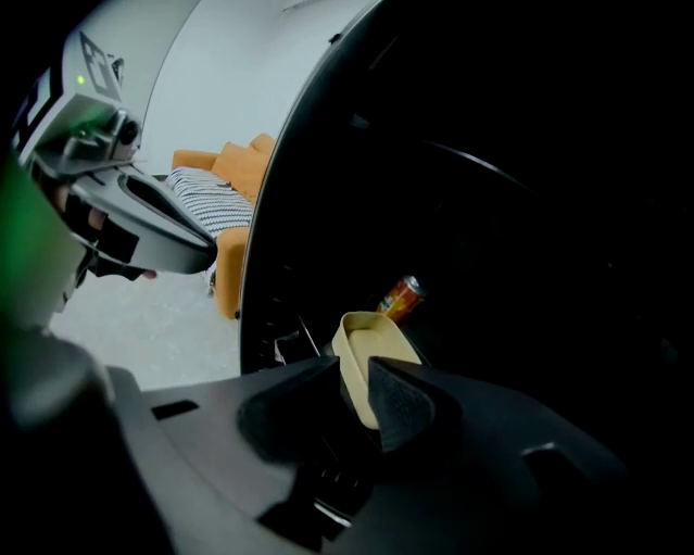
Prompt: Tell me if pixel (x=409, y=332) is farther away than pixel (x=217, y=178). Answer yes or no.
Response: no

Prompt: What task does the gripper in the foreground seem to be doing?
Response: Picking up a yellow container

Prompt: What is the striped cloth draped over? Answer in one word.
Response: Sofa

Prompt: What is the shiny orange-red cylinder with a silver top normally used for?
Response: Holding a drink

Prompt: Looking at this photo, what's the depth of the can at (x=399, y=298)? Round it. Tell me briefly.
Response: 29 centimeters from the camera.

